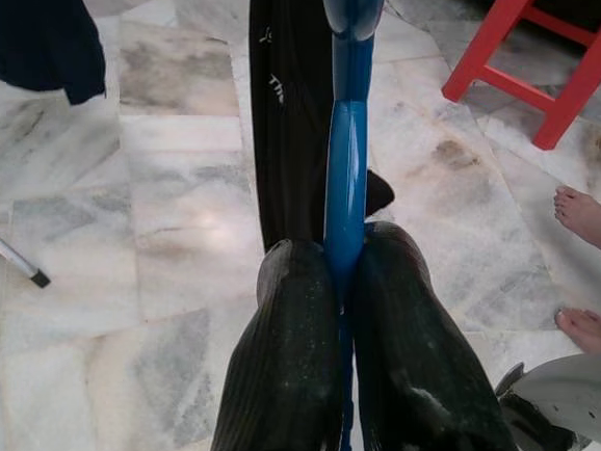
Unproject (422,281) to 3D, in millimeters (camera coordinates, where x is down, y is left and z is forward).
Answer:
(10, -22, 75)

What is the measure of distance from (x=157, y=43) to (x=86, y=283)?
2.466ft

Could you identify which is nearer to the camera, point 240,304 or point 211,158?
point 240,304

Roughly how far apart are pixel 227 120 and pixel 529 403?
972 mm

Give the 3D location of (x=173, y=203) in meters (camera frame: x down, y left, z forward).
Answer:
(-0.053, 0.301, 1.015)

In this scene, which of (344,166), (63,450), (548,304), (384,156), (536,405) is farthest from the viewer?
(384,156)

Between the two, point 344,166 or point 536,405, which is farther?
point 536,405

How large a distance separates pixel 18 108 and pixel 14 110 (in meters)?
0.011

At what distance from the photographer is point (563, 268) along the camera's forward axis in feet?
3.267

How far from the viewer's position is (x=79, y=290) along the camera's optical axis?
0.908m

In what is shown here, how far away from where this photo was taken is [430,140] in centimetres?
114.7

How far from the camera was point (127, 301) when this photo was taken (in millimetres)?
902

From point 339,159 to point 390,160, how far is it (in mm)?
1053

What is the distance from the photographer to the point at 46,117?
1.121 meters

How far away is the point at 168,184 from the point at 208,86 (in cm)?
33.3

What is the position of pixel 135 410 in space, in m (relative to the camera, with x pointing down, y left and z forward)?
(0.354, 0.313, 0.806)

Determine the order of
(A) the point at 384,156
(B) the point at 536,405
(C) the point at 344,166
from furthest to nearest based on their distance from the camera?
(A) the point at 384,156, (B) the point at 536,405, (C) the point at 344,166

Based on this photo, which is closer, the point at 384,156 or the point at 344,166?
the point at 344,166

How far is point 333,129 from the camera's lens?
97 mm

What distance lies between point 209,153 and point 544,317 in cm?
88.9

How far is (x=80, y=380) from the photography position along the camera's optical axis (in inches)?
32.56

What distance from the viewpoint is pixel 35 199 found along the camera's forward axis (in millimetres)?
1008

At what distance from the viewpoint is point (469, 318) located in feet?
3.045
